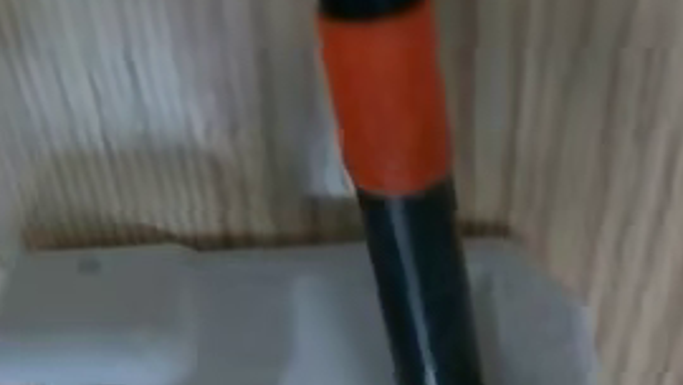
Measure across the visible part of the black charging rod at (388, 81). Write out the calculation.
Physical size ≈ 1.2 cm
Edges: (331, 92), (440, 72)
Size in pixels = √((440 − 331)² + (92 − 72)²) = 111 px
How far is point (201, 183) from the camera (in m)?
0.144
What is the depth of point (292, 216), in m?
0.149
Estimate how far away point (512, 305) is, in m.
0.146
